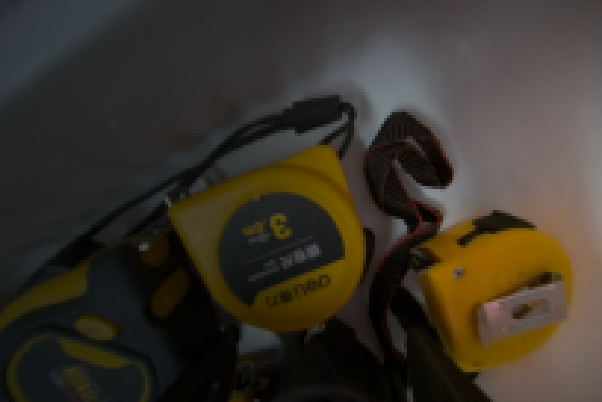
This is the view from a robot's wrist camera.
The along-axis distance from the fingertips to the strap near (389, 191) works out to 3 cm.
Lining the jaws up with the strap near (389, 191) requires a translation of 3 cm to the right and 5 cm up.
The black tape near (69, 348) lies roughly 8 cm from the fingertips.
